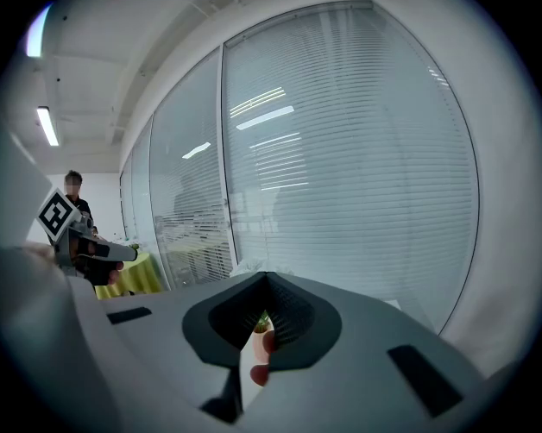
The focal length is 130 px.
Check whether the distance from the camera to the spot at (199, 136) exceeds 27 centimetres. Answer yes or no. Answer: Yes.
Give the depth of the spot at (185, 148) relative to the camera. Report lengths in cm. Just the number. Answer: 70
Where along the depth axis is the spot at (262, 177), counting from the camera? Report lengths in cm. Just the number. Answer: 51
How far is the spot at (199, 136) away from the spot at (247, 213)? Report lengths in cm. Just the number. Answer: 55
Checking: how far is the spot at (316, 195) from the spot at (296, 259)? Report lengths in cm. Just the number. Answer: 26
distance camera the spot at (296, 259)
Report lengths in cm. Just the number. Answer: 50
Report the depth value at the spot at (316, 195). Report lengths in cm. Just the number. Answer: 44
